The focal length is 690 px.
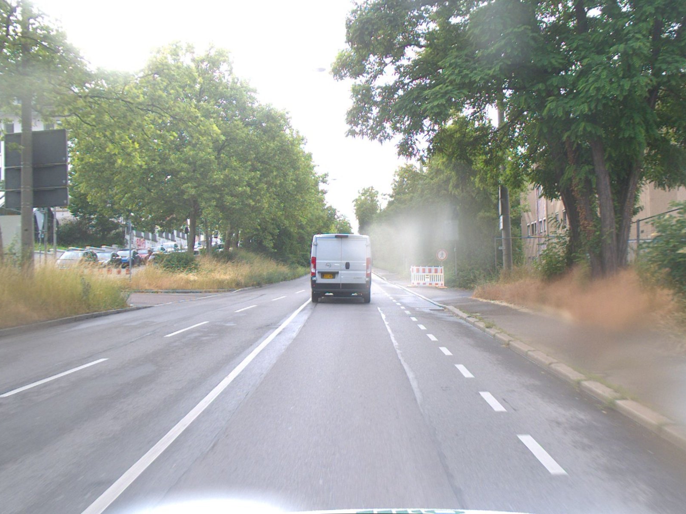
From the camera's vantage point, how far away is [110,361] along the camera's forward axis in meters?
10.8

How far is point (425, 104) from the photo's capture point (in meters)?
17.6

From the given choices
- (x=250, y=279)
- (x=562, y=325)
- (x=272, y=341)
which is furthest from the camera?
(x=250, y=279)

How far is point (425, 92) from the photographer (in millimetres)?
17639

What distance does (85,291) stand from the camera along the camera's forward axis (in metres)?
19.0

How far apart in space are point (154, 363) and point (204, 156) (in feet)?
90.4

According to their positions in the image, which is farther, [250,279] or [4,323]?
[250,279]

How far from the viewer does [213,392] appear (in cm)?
784

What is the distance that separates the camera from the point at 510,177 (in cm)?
2424

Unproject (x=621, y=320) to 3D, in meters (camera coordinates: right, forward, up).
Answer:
(4.85, 11.88, -1.06)

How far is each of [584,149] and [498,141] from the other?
6087 millimetres

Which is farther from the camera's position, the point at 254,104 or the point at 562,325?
the point at 254,104

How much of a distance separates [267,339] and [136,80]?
7271 millimetres

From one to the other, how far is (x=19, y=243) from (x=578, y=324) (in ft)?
46.7

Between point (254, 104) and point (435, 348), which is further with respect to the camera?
point (254, 104)

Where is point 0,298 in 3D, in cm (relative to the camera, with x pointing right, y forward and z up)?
(-746, 1545, -87)

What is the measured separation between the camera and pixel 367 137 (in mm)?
19629

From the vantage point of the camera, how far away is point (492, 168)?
76.9 feet

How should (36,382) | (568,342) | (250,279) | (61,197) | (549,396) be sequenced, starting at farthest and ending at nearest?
(250,279), (61,197), (568,342), (36,382), (549,396)

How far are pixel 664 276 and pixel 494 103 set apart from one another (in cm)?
1143

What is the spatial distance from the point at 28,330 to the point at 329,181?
49.2 m

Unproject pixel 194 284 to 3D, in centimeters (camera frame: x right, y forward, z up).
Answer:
(-706, 3338, -126)

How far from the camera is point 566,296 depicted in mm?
15744
